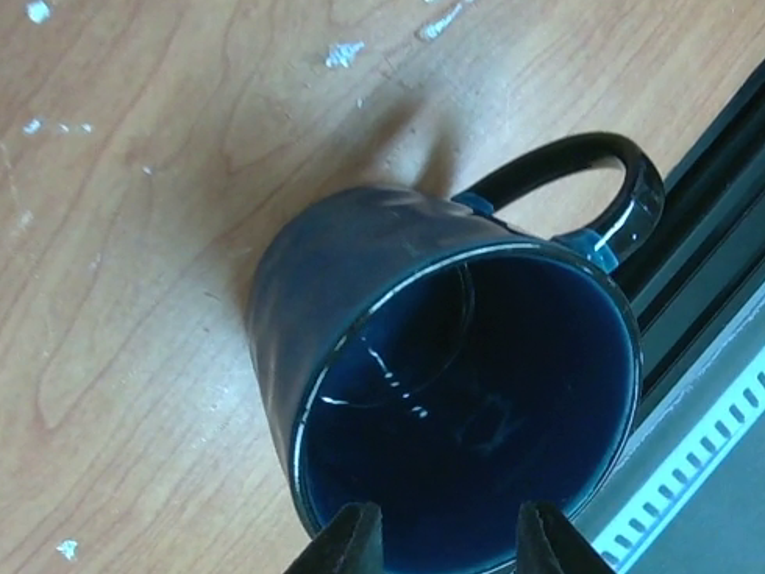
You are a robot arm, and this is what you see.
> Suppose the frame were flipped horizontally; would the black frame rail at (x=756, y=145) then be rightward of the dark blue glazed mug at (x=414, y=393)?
No
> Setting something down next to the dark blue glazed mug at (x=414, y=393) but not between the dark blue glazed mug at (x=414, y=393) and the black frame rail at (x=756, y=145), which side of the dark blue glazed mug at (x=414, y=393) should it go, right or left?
Left
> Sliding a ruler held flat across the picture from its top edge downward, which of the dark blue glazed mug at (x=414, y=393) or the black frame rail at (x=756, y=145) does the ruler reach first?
The black frame rail
